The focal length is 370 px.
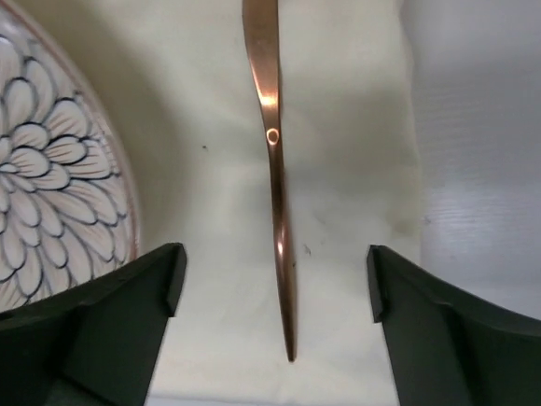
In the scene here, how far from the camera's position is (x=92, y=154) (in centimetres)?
18.6

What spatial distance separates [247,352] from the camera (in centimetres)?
23.0

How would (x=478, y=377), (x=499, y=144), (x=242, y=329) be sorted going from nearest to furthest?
1. (x=478, y=377)
2. (x=499, y=144)
3. (x=242, y=329)

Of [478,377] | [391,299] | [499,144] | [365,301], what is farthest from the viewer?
[365,301]

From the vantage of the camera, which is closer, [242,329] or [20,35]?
[20,35]

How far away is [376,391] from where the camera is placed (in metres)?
0.208

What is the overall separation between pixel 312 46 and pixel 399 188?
0.073m

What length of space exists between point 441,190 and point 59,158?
191 mm

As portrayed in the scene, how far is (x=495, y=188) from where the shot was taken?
15.8cm

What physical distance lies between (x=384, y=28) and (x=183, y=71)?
87mm

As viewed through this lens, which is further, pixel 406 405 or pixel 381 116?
pixel 381 116

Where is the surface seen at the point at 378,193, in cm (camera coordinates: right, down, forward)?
(5.0, -0.4, 16.7)

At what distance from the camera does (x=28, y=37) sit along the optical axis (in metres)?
0.164

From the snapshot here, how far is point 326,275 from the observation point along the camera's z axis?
19.2cm

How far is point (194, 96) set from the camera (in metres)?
0.167

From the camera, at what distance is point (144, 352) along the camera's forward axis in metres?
0.118

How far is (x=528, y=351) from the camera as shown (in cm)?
5.1

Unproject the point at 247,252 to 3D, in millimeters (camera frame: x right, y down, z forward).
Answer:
(-12, 27, 199)

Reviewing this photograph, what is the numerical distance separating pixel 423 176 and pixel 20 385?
156 millimetres

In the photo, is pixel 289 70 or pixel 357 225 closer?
pixel 289 70

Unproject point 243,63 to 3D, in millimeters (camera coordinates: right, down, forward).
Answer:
(-11, -59, 156)

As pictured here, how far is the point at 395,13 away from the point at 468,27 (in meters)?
0.029
